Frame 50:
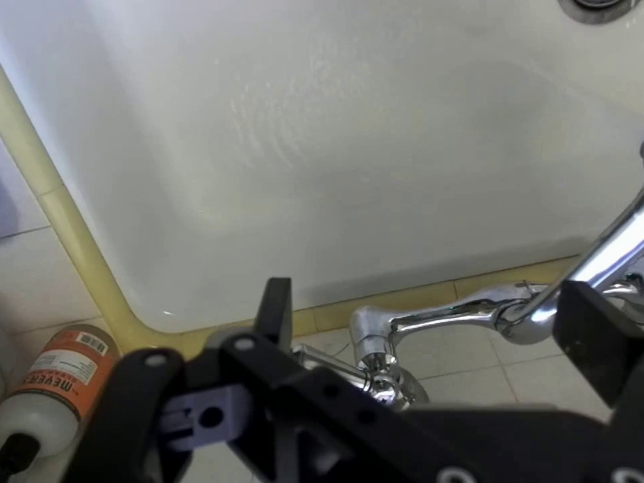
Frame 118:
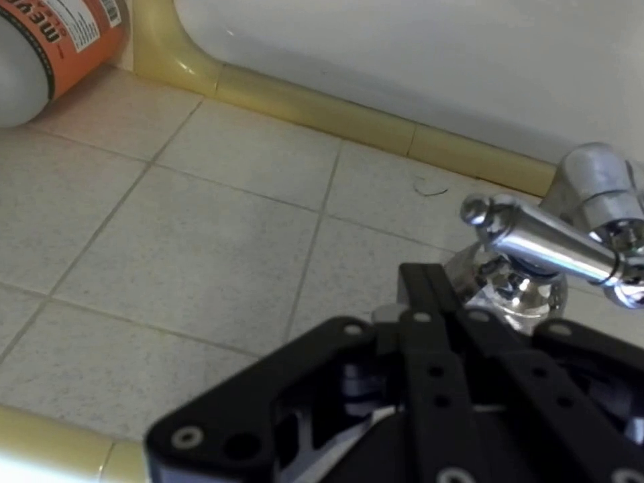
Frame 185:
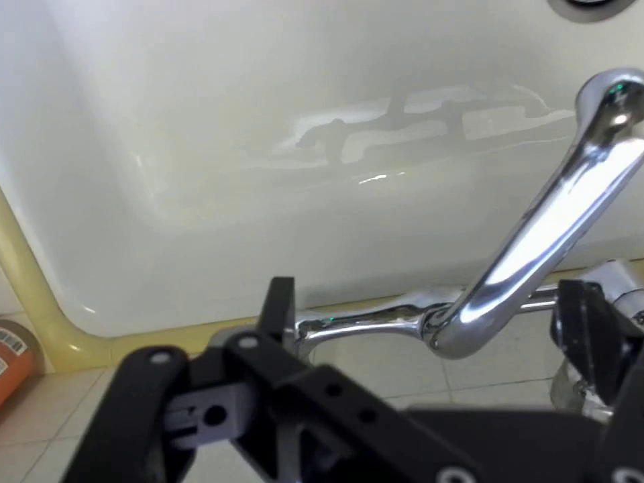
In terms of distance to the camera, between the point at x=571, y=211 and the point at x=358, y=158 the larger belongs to the point at x=358, y=158.
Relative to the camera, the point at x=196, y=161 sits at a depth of five hundred eighty-one millimetres.
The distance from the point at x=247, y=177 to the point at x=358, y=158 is one hundred thirty-three millimetres.
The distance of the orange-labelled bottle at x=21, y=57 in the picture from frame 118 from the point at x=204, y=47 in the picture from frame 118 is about one hundred forty-one millimetres.
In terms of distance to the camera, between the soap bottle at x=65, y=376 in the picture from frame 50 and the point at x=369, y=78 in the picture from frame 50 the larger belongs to the point at x=369, y=78 in the picture from frame 50.
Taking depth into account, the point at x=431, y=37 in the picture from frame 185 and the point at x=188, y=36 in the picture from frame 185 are two hundred fifty-seven millimetres apart.
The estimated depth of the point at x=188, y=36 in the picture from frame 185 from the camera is five hundred twenty-nine millimetres.
